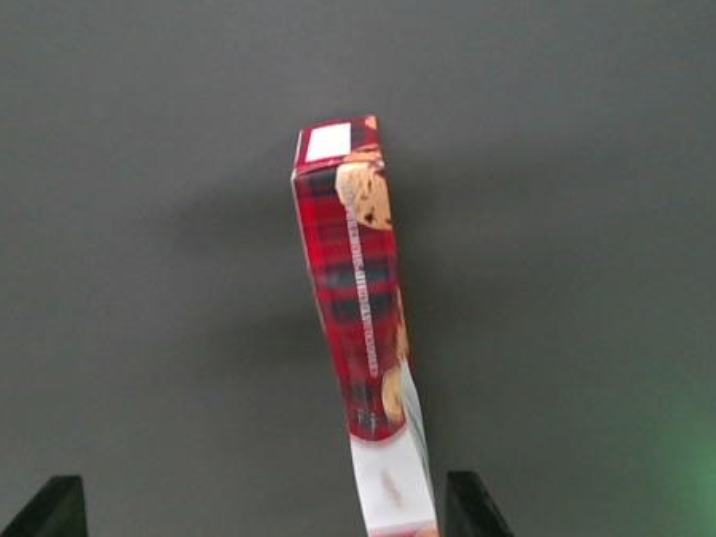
Could you estimate how far pixel (381,34) is from the camera in cm?
35.4 cm
Can you tell how far pixel (11,290) is from the camera in cm?
40.1 cm
How far is pixel (571,276) from where the picture was taken in cm?
42.8 cm
